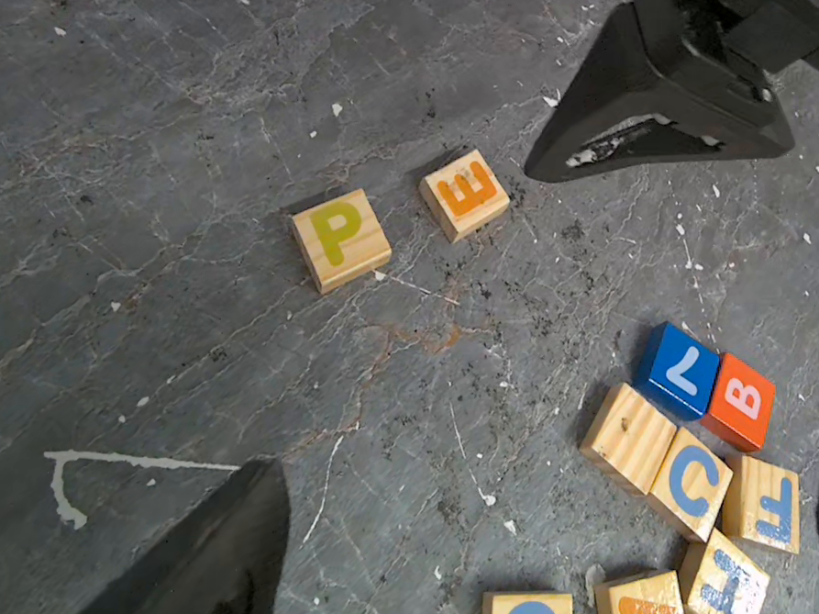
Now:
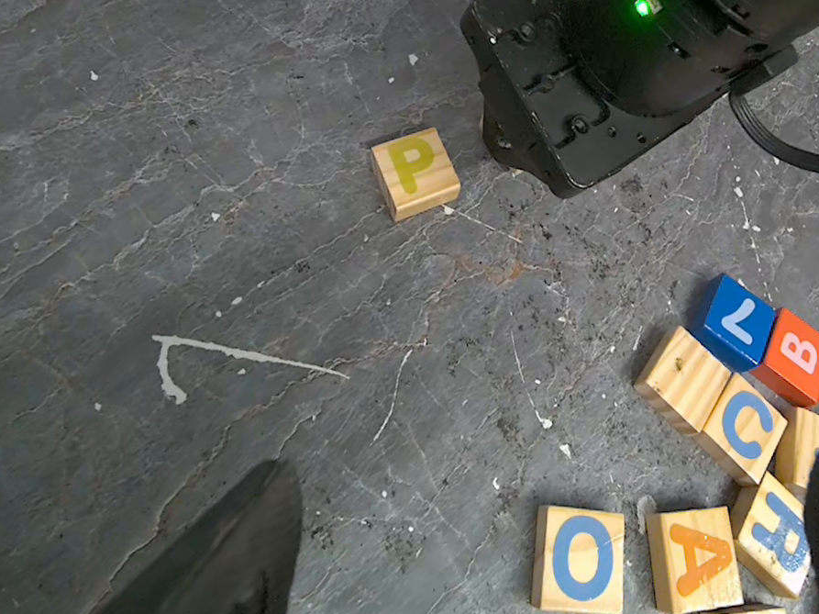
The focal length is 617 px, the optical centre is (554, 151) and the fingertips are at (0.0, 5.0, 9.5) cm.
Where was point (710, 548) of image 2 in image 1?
out of view
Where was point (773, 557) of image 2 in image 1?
out of view
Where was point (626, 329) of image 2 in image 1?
[571, 387]
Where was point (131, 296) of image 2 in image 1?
[17, 409]
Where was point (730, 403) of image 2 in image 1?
[676, 460]
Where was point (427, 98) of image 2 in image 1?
[354, 152]
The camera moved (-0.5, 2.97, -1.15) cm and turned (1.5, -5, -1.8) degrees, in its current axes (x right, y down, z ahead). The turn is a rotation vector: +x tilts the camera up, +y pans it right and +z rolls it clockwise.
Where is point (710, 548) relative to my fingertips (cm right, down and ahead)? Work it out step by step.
In image 1: out of view, so can't triangulate
Depth by eye ≈ 23.1 cm
Right of the camera ≈ 5.9 cm
Down from the camera ≈ 14.0 cm
From the fingertips = (right, down, depth) - fingertips = (5.9, 14.0, 23.1) - (0.0, 5.0, 9.5) = (5.9, 9.0, 13.6) cm
Would the fingertips close on that exact spot? no
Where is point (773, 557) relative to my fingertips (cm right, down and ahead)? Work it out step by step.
In image 1: out of view, so can't triangulate
Depth by eye ≈ 23.7 cm
Right of the camera ≈ 8.5 cm
Down from the camera ≈ 14.7 cm
From the fingertips = (right, down, depth) - fingertips = (8.5, 14.7, 23.7) - (0.0, 5.0, 9.5) = (8.5, 9.7, 14.2) cm
Would the fingertips close on that exact spot? no
